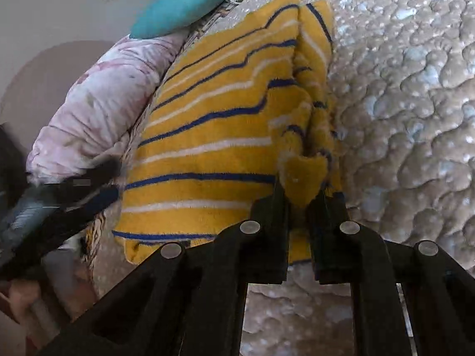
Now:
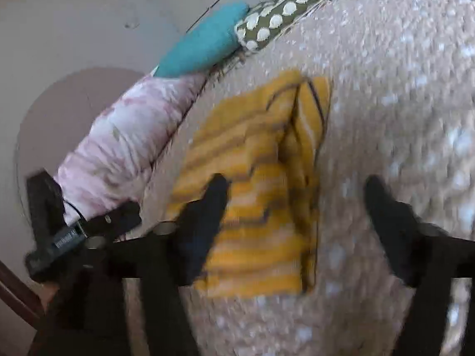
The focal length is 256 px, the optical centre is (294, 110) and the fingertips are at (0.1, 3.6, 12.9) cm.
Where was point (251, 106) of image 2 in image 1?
[245, 29]
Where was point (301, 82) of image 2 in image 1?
[300, 3]
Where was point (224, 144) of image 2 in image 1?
[214, 69]
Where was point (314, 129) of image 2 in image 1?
[323, 48]
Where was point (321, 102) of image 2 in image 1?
[326, 22]
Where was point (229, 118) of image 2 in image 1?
[218, 45]
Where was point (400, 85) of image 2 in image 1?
out of view
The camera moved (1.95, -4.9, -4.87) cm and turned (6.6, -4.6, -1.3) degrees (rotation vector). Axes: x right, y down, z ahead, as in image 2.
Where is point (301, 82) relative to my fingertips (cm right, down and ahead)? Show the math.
In image 1: (300, 3)
Lens distortion: too large to triangulate
Depth ≈ 31.0 cm
Right of the camera = (x − centre x) × depth ÷ focal length = (301 − 294) × 31.0 ÷ 256 = 0.8 cm
Down from the camera = (y − centre y) × depth ÷ focal length = (82 − 110) × 31.0 ÷ 256 = -3.4 cm
Offset = (right, down, depth) − fingertips = (0.8, -3.4, 31.0) − (0.1, 3.6, 12.9) = (0.7, -7.0, 18.1) cm
If I closed now, would that point be between the fingertips? no
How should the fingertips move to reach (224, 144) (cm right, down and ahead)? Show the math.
In image 1: (214, 69)
Lens distortion: too large to triangulate
Depth ≈ 28.3 cm
Right of the camera ≈ -8.0 cm
Down from the camera ≈ 4.0 cm
Offset = (right, down, depth) − fingertips = (-8.0, 4.0, 28.3) − (0.1, 3.6, 12.9) = (-8.1, 0.4, 15.4) cm
If I closed now, would that point be between the fingertips? no
